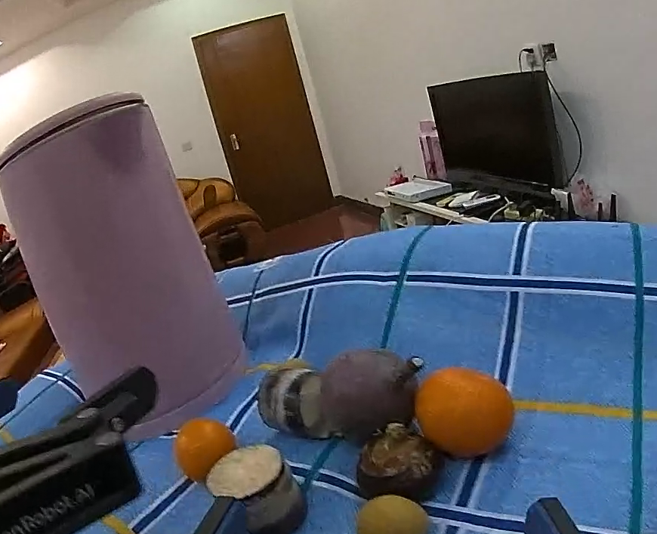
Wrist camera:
Operator: Report the depth difference of the surface at column 326, row 180 with respect to the surface at column 106, row 451. Roughly is fine. Answer in a sentence.
Robot: That's about 176 inches.
Operator: i need the depth for the surface at column 68, row 508
Roughly is fine. Tell me briefly.
Robot: 4 inches.
Operator: The surface at column 193, row 177 — depth? Roughly is fine. Tell me briefly.
Robot: About 164 inches.
Operator: Depth of the blue cloth located at column 569, row 330 from the viewer? Roughly is fine. Answer in a sentence.
Robot: I'd say 10 inches.
Operator: is the surface at column 535, row 140 more distant from the lens than the surface at column 186, row 270
Robot: Yes
Operator: Could you check if the surface at column 438, row 22 is closer to the camera than 100 inches?
Robot: Yes
